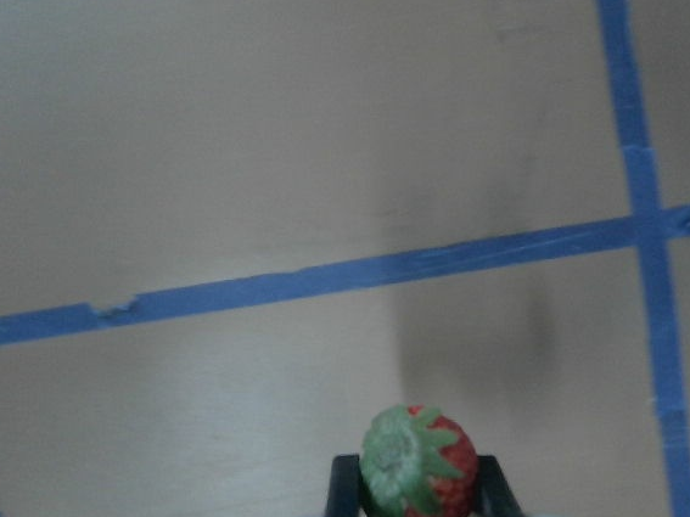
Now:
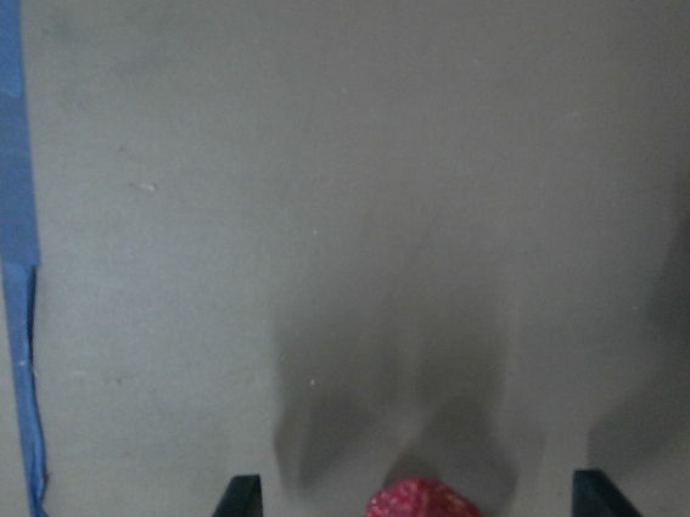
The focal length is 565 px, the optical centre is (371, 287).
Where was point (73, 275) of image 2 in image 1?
out of view
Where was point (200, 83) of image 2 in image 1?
out of view
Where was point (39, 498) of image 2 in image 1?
out of view
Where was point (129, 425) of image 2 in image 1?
out of view
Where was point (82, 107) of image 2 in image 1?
out of view
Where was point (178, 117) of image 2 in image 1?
out of view
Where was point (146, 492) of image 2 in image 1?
out of view
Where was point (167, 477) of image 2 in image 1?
out of view
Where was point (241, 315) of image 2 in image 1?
out of view
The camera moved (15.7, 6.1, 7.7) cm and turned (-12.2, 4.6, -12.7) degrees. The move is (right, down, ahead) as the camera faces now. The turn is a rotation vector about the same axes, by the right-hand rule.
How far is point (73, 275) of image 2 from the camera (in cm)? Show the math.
Same point in image 1: out of view, so can't triangulate
Estimated depth ≈ 13.9 cm
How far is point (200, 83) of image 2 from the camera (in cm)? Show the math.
Same point in image 1: out of view, so can't triangulate
Estimated depth ≈ 12.5 cm
